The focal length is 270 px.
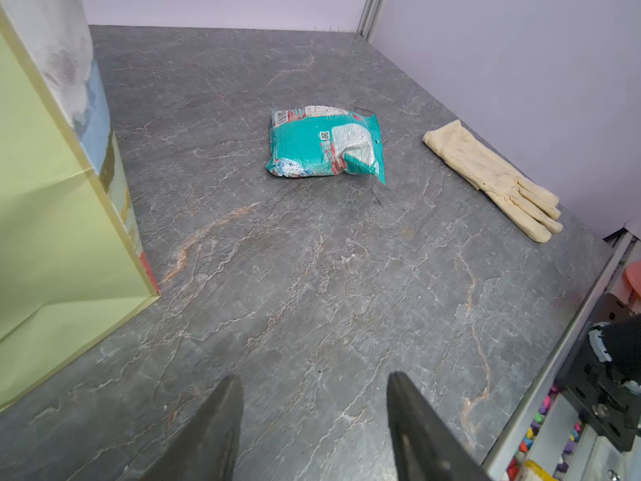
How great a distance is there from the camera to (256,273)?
26.0 centimetres

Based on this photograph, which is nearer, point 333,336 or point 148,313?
point 148,313

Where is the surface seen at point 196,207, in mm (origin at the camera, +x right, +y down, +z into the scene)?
(-132, -33, 281)

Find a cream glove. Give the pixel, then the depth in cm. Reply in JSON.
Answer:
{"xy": [490, 178], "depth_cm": 44.9}

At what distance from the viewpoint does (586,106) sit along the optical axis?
0.500 metres

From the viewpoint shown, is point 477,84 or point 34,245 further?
point 477,84

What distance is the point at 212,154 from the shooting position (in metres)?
0.329

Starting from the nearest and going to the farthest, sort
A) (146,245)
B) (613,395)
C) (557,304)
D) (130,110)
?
(146,245)
(613,395)
(130,110)
(557,304)

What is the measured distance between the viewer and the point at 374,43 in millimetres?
770

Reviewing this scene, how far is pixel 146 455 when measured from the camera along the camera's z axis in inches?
6.73

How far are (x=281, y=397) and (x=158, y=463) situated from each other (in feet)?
0.546

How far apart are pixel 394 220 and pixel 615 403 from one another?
0.895 feet

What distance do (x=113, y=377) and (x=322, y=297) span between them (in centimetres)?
17.2

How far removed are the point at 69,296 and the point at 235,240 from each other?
5.36 inches

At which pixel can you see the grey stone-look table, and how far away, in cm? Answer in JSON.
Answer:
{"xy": [336, 292], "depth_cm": 27.4}

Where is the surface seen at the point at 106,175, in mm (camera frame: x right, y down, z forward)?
(-111, -31, 135)

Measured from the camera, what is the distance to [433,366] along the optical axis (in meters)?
0.260

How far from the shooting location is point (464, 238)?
1.226 ft

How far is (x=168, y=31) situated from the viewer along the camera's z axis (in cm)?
45.9
